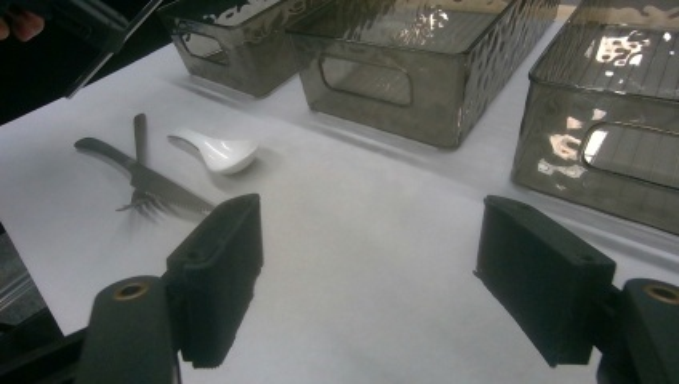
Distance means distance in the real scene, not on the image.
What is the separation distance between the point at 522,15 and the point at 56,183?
435 mm

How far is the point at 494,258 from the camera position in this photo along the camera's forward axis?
0.094 metres

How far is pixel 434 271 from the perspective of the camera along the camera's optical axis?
198 mm

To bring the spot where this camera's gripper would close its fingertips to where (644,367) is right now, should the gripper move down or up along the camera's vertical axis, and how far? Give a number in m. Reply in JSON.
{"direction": "down", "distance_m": 0.019}

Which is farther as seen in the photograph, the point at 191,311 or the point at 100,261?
the point at 100,261

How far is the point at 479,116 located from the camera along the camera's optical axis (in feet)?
0.899

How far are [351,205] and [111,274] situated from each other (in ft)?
0.560

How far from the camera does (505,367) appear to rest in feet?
0.521

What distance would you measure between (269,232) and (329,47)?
0.475 ft

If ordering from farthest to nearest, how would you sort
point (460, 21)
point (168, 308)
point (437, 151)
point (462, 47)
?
point (460, 21) > point (462, 47) > point (437, 151) > point (168, 308)

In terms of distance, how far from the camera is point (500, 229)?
0.091m

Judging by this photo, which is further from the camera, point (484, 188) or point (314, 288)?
point (484, 188)

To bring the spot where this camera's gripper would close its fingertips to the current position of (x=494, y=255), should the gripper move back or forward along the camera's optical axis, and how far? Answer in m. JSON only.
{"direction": "back", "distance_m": 0.018}

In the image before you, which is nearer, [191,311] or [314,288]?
[191,311]

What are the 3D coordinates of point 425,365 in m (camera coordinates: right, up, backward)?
(0.041, -0.083, -0.165)

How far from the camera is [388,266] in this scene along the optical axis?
0.672 ft

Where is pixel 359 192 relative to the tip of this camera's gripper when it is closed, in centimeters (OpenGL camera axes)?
(0.6, 0.6, -13.7)

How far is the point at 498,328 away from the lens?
0.171 meters

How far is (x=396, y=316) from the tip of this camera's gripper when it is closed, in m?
0.095

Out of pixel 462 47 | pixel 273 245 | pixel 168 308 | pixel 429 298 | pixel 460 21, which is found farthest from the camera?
pixel 460 21

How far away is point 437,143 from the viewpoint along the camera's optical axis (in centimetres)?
26.2

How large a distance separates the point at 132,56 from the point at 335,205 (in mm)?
512

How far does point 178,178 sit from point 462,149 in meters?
0.233

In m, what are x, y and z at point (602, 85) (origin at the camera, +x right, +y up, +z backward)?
(0.218, 0.088, -0.286)

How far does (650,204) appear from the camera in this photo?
0.597ft

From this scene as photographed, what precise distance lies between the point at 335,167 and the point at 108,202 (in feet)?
0.637

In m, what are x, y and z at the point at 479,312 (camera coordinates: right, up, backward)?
(0.072, -0.062, -0.177)
